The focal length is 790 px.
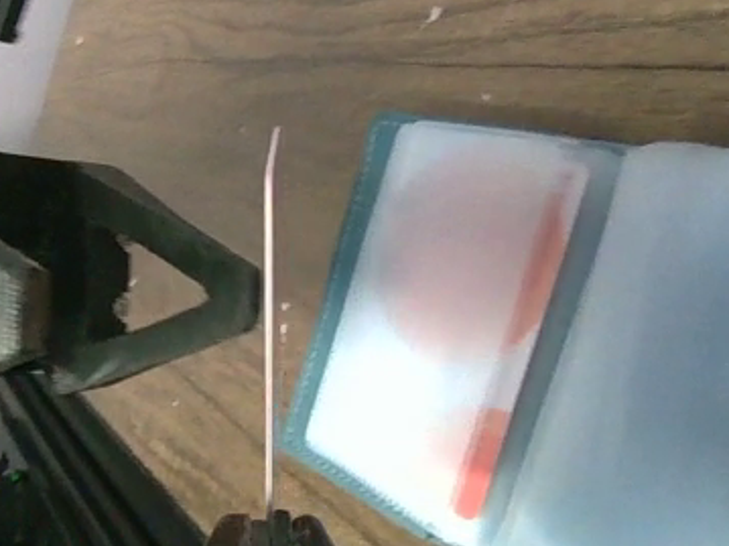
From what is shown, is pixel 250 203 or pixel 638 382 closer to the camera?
pixel 638 382

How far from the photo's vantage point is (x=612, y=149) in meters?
0.181

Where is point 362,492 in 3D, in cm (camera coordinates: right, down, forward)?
(-0.1, 5.9, 21.3)

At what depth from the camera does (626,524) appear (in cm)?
14.8

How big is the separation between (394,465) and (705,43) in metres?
0.120

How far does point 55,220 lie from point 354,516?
122 mm

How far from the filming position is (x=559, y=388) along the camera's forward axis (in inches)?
6.74

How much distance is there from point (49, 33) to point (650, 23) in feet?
1.924

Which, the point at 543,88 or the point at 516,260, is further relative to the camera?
the point at 543,88

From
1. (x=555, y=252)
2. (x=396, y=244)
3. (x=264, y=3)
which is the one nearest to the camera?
(x=555, y=252)

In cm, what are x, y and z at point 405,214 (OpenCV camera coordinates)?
(1.0, -1.6, 21.3)

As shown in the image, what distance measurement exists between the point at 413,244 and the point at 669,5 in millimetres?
81

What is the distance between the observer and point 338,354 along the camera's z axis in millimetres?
223

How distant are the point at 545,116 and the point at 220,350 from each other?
16.0 centimetres

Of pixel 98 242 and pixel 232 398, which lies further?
pixel 232 398

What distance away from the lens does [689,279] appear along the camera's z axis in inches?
5.94

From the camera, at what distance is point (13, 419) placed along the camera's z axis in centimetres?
46.7

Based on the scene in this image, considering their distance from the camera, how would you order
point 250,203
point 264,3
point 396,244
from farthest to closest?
point 264,3, point 250,203, point 396,244

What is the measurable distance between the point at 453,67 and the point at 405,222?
2.29 inches

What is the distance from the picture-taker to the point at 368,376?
213 millimetres

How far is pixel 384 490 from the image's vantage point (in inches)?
7.95

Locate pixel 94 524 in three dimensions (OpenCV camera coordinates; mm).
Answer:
(-126, 118, 357)

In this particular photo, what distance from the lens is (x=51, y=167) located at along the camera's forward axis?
21.5 centimetres
